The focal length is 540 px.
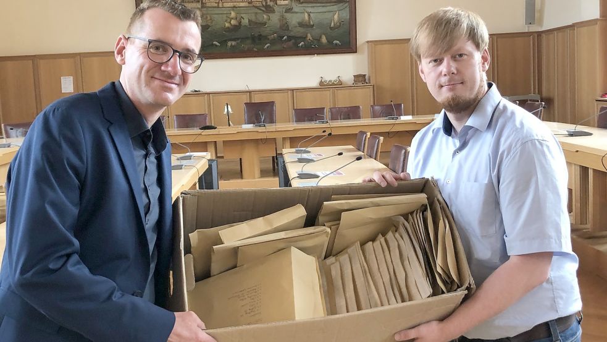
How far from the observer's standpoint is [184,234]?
1263mm

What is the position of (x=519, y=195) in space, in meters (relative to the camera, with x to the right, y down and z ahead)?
(0.44, 0.05, 1.10)

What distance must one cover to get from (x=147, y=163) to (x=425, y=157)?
744mm

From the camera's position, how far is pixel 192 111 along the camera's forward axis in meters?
9.84

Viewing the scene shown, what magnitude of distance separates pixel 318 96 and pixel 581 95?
14.8 feet

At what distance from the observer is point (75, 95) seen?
1.11 meters

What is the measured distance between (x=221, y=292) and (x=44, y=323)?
0.34 metres

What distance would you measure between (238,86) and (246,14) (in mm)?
1319

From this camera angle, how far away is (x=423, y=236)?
120 cm

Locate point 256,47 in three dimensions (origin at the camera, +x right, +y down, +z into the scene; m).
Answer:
(-0.87, -2.27, 10.01)

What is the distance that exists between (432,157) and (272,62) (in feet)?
29.4

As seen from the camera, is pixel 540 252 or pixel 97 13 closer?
pixel 540 252

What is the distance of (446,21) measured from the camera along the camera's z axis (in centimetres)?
124

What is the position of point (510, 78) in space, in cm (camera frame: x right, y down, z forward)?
(400, -177, 1043)

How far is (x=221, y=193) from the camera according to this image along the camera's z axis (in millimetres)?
1262

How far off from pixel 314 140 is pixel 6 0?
700 cm

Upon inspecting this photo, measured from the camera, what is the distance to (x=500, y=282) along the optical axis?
110 cm

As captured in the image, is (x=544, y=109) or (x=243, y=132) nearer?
(x=243, y=132)

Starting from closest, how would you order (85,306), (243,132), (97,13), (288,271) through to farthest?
1. (85,306)
2. (288,271)
3. (243,132)
4. (97,13)

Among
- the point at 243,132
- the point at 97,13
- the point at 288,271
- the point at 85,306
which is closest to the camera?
the point at 85,306

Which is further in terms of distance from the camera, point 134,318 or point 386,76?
point 386,76

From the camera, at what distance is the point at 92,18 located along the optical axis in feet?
32.7

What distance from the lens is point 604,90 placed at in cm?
876
